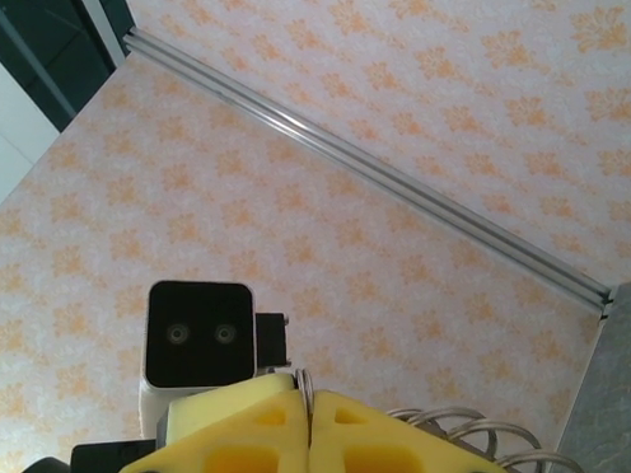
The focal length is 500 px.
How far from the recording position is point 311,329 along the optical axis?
0.80m

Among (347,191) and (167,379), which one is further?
(347,191)

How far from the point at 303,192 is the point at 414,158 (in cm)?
19.7

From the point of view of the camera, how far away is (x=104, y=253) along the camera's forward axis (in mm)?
807

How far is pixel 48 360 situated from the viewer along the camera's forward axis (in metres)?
0.75

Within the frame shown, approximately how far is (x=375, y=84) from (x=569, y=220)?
0.34 meters

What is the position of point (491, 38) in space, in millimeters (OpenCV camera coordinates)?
(188, -211, 525)

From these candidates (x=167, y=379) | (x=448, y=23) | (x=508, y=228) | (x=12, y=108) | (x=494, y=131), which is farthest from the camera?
(x=12, y=108)

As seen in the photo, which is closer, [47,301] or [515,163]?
[515,163]

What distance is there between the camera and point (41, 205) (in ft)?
2.70

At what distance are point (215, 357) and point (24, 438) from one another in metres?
0.70

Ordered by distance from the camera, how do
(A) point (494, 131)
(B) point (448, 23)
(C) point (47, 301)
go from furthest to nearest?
(C) point (47, 301) > (A) point (494, 131) > (B) point (448, 23)

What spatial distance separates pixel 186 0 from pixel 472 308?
0.67m

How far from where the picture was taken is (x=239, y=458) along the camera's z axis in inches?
2.80

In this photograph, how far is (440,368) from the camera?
79.3cm

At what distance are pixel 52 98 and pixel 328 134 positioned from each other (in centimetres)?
235.6

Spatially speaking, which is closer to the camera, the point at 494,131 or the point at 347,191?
the point at 494,131

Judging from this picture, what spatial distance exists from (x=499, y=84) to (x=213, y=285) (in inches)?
19.35

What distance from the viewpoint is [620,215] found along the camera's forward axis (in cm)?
65.7

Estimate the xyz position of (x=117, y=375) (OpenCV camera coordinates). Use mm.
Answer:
(-300, 211, 754)

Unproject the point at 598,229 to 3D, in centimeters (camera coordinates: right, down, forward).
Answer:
(40.4, -1.0, 70.6)

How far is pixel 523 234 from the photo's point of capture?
2.707ft

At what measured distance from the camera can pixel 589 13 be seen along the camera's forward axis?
444 mm
